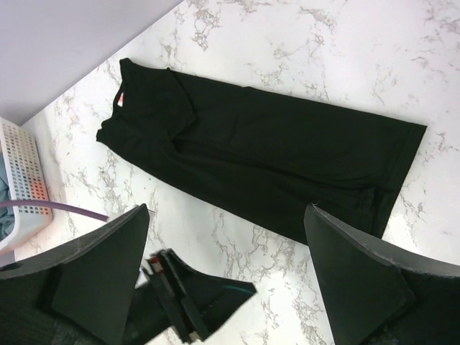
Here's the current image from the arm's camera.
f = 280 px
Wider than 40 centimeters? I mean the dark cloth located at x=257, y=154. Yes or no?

No.

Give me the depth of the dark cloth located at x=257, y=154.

About 467 millimeters.

